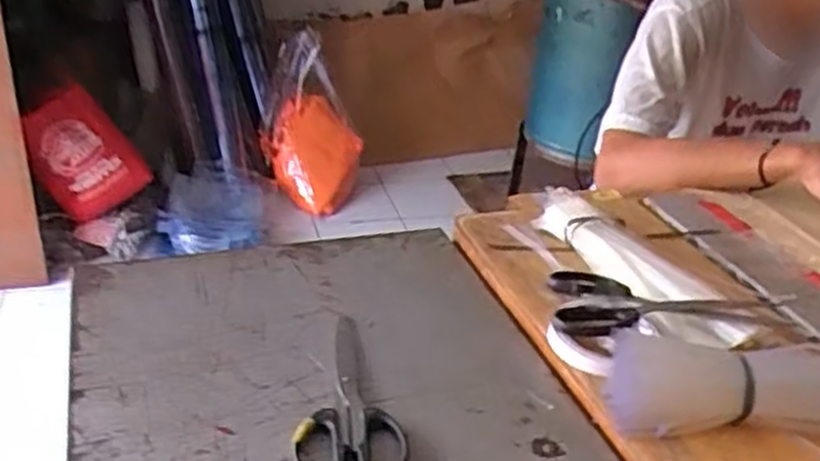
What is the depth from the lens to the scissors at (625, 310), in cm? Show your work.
Edges: (559, 308), (805, 335)
Actual size parallel to the image plane ~ 20.9 cm
Size in pixels = sqrt((805 - 559)**2 + (335 - 308)**2) = 247 px
Focal length ~ 810 px
Distance from the camera = focal length * actual size / size in pixels = 810 * 20.9 / 247 = 68.5 cm
